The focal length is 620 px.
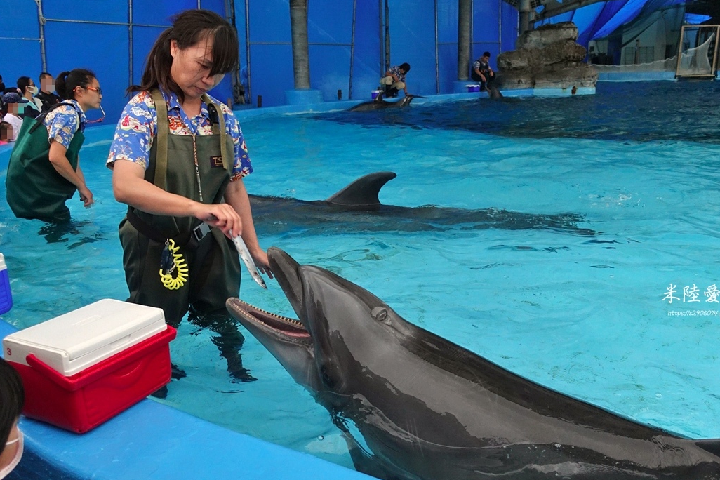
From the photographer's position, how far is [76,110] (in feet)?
16.0

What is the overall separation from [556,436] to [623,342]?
6.97 feet

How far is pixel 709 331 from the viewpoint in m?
3.93

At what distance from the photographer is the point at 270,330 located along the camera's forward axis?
2.58m

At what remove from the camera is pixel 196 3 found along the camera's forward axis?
18035mm

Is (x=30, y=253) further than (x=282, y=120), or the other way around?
(x=282, y=120)

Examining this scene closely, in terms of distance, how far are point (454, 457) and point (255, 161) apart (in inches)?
375

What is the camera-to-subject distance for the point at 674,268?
5.01 m

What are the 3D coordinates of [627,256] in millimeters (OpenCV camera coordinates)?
(2322, 143, 5319)

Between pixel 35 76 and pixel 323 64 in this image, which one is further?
pixel 323 64

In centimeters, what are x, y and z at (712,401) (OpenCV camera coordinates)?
(184, 84, 317)

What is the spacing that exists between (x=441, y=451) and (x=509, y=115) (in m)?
15.7

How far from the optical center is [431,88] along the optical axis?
86.1 ft

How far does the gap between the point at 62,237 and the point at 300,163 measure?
17.5 feet

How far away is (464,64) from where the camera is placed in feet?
85.8

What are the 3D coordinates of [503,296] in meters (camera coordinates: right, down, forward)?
(1.06, 0.42, 4.57)

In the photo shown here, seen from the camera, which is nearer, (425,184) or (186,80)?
(186,80)

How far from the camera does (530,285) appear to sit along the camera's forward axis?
4.74 meters

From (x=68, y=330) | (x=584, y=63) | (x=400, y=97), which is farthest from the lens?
(x=584, y=63)

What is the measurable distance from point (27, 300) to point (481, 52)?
28.1 meters

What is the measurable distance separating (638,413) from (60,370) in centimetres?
263

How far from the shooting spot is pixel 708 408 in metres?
3.11

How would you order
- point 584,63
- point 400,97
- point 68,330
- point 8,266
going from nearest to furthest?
1. point 68,330
2. point 8,266
3. point 400,97
4. point 584,63
